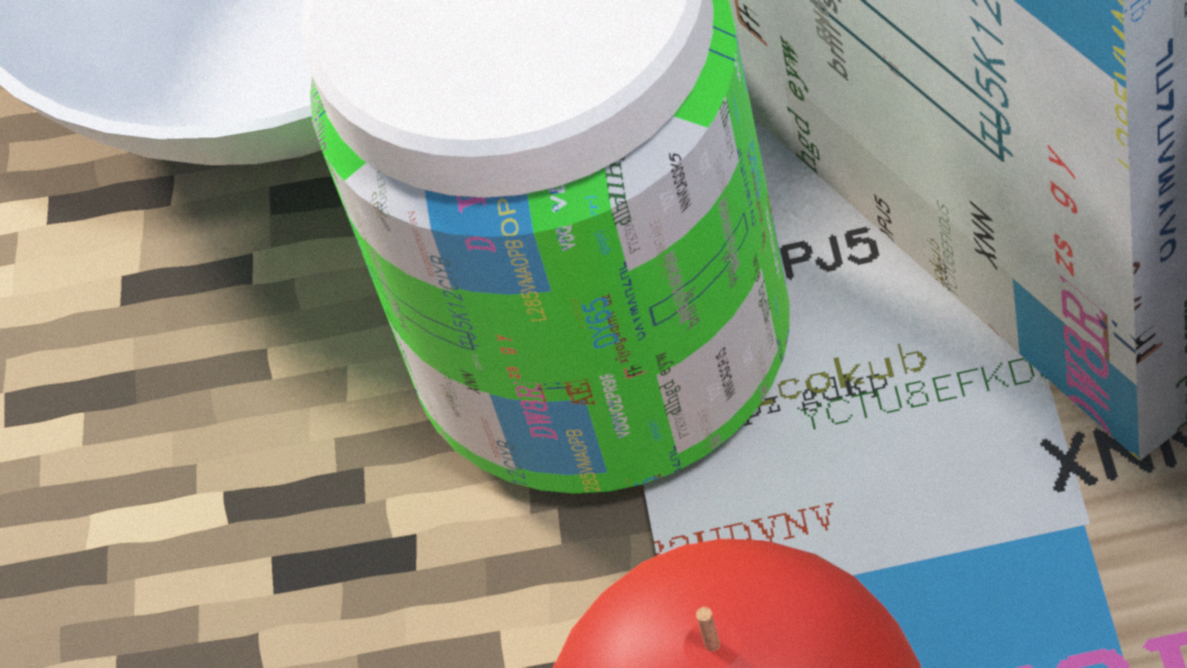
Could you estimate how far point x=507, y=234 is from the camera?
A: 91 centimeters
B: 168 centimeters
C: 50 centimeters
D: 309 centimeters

C

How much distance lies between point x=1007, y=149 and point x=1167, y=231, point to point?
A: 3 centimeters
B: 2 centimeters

A

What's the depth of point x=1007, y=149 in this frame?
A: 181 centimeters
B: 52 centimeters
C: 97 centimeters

B

